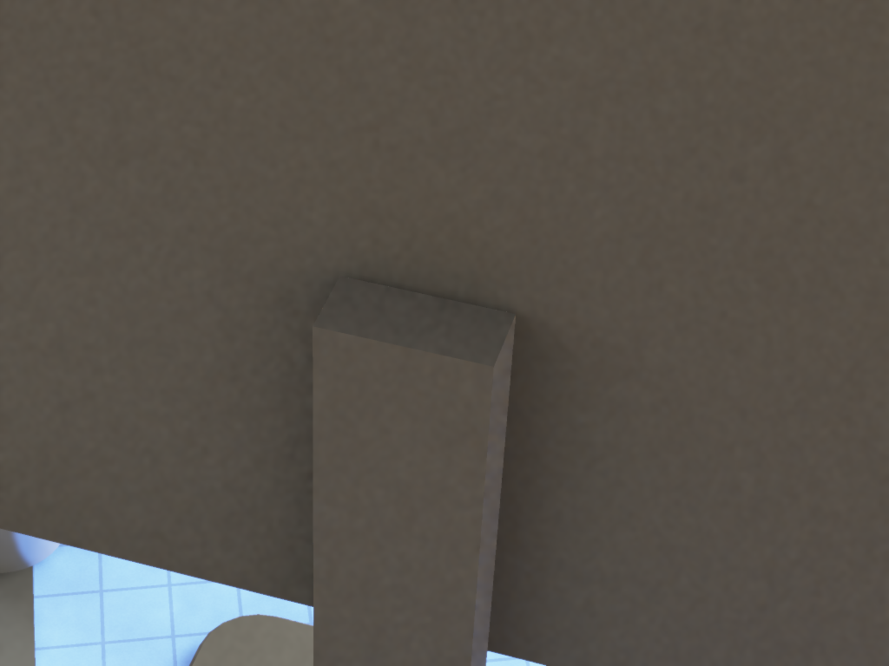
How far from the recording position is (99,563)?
881 mm

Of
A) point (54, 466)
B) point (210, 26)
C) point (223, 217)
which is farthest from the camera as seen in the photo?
point (54, 466)

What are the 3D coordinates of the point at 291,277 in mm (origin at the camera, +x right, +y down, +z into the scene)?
(-47, -17, 605)

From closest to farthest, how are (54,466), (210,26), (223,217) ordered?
(210,26) → (223,217) → (54,466)

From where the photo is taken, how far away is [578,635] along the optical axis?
67.0 cm

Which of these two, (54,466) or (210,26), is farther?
(54,466)

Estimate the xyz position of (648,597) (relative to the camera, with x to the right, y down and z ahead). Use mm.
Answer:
(67, 87, 649)

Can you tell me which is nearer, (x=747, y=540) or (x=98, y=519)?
(x=747, y=540)

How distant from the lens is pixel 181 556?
703 mm

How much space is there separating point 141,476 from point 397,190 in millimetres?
169

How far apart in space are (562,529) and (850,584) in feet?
0.304

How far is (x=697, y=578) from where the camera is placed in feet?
2.089

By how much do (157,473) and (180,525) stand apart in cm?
2.4

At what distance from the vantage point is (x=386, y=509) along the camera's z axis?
0.619 metres

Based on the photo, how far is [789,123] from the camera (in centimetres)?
52.1

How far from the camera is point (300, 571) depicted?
0.690m

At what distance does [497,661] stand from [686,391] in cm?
29.1

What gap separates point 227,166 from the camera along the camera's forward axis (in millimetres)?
585

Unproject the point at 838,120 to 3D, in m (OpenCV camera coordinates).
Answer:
(0.103, -0.055, 0.517)

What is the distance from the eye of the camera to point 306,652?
83.4 centimetres

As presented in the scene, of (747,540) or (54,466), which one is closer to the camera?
(747,540)

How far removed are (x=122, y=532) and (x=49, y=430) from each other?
4.9cm

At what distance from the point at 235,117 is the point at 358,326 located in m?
0.070
